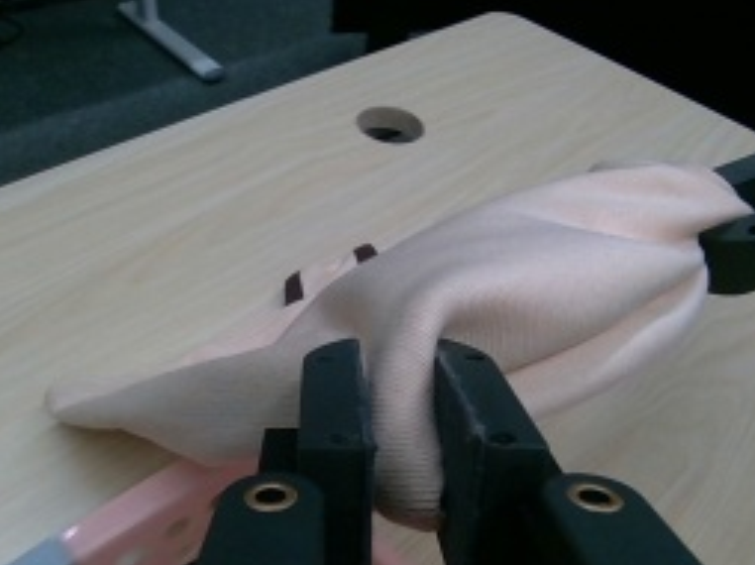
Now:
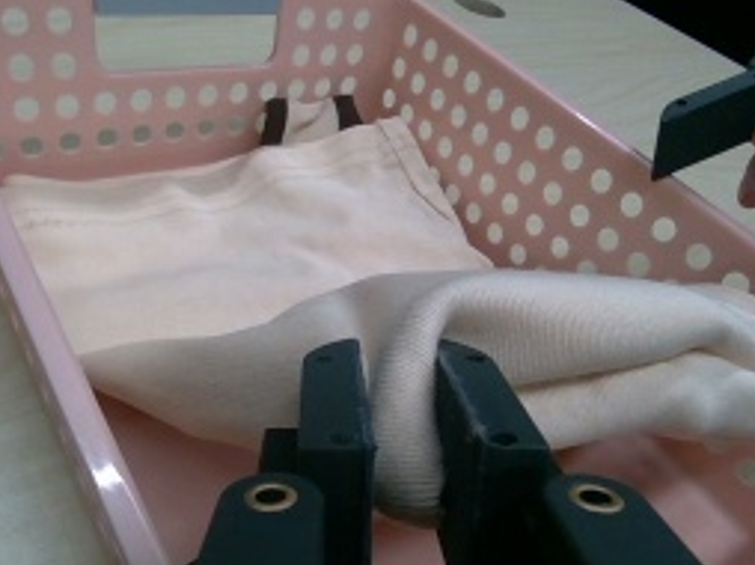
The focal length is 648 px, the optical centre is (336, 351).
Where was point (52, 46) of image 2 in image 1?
out of view
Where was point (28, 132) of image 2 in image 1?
out of view
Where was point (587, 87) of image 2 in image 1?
hidden
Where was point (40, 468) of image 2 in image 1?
out of view
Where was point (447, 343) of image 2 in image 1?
moved
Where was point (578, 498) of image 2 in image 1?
on the gripper
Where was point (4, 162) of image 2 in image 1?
out of view
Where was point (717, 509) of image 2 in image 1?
out of view
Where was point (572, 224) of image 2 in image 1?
out of view
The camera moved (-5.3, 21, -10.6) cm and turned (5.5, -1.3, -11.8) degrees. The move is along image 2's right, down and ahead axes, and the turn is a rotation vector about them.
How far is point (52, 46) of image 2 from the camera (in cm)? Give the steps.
Match in image 1: out of view, so can't triangulate
Depth by eye ≈ 23.7 cm
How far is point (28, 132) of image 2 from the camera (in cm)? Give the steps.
Match in image 1: out of view, so can't triangulate
Depth by eye ≈ 25.0 cm
